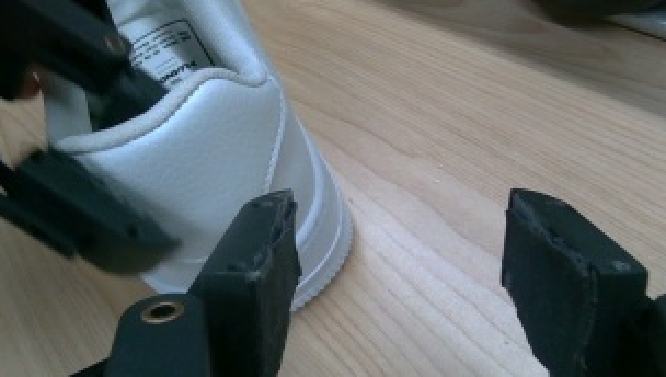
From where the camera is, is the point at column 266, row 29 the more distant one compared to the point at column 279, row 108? Yes.
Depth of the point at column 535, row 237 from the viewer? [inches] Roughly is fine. 3 inches.
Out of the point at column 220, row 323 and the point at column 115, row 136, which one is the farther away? The point at column 115, row 136.
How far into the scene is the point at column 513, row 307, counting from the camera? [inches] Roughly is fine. 6 inches.
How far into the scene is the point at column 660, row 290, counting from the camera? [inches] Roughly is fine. 6 inches.
